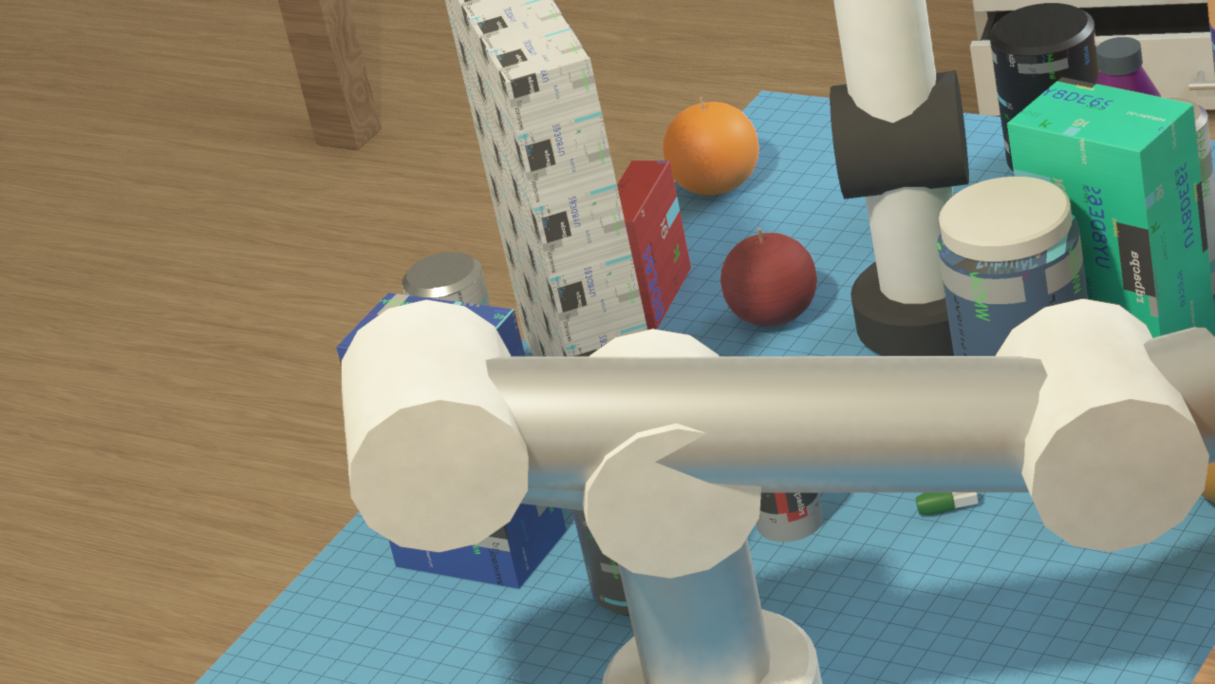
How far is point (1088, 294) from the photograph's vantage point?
2100 millimetres

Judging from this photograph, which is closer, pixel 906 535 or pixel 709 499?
pixel 709 499

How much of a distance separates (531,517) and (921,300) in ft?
1.04

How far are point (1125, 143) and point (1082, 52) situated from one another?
0.28m

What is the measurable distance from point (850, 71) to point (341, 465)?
170.0cm

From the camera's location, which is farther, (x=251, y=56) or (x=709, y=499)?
(x=251, y=56)

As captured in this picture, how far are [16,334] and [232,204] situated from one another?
0.35 metres

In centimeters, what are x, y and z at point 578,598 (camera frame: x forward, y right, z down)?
(202.4, -1.8, 15.9)

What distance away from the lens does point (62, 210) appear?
435.8cm

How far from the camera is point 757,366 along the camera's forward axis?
1.76 m

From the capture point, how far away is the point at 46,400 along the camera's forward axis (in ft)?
12.96

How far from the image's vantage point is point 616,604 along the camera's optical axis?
6.526ft

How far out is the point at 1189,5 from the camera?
13.521 feet

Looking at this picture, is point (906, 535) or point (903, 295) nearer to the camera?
point (906, 535)

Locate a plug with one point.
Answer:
[943, 502]

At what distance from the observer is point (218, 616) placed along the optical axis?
11.494ft

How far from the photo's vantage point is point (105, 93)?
4633 mm

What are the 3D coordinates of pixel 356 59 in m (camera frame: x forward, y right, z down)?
(4.309, -0.331, -0.373)
